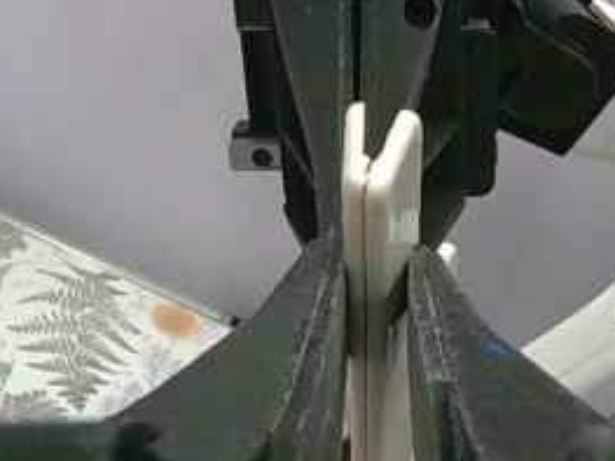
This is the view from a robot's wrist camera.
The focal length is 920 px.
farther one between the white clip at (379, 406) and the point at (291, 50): the point at (291, 50)
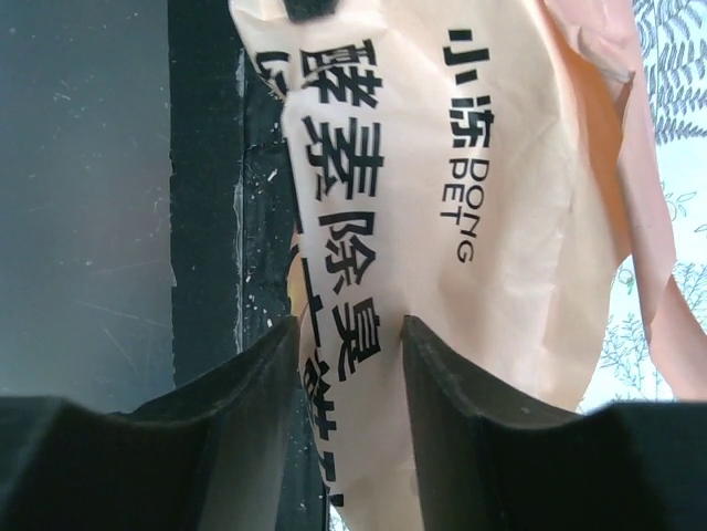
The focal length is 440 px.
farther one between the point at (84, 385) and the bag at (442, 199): the point at (84, 385)
